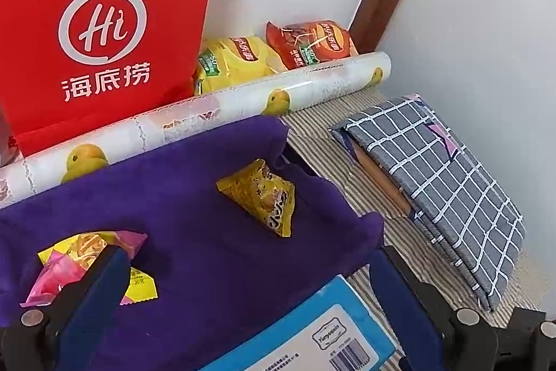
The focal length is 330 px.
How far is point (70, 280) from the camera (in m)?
0.20
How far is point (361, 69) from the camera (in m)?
0.52
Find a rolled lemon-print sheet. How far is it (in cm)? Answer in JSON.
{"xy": [150, 131], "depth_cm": 32.4}
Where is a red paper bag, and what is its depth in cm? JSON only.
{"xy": [91, 13], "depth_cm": 23.9}
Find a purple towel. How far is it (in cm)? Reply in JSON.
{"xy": [177, 216], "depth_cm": 32.4}
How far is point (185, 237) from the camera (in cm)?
31.2
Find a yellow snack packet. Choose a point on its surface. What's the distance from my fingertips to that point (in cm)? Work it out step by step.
Where the fingertips would meet: at (249, 246), depth ≈ 13.1 cm
Yellow snack packet: at (262, 197), depth ≈ 31.9 cm
Forward = object depth − fingertip depth = 31.9 − 13.1 = 18.8 cm
Right of the fingertips ≈ 1.3 cm
Down from the fingertips ≈ 0.2 cm
Straight-line distance = √(forward² + right² + down²) = √(18.8² + 1.3² + 0.2²) = 18.8 cm
